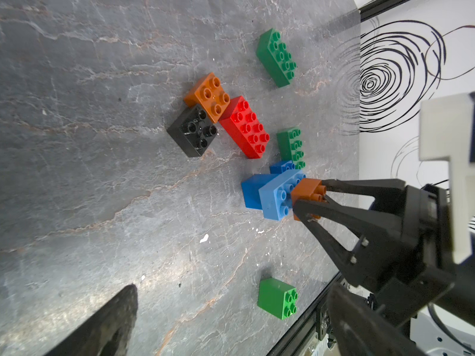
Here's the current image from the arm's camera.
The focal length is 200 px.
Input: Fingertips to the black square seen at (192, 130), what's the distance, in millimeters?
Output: ~120 mm.
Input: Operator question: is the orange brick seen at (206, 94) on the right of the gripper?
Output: No.
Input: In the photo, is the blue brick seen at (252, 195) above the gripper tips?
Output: Yes.
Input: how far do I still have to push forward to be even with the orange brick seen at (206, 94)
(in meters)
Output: ~0.131 m.
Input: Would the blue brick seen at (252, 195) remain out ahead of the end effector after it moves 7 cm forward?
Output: Yes.
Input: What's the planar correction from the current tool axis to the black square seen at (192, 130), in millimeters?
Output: Left by 33 mm, then up by 47 mm.
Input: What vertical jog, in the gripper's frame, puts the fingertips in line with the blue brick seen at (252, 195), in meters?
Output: Down by 0.035 m.
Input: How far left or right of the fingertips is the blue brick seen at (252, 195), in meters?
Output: Right by 0.025 m.
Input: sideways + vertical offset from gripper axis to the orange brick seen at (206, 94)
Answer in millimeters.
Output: Left by 22 mm, then up by 71 mm.
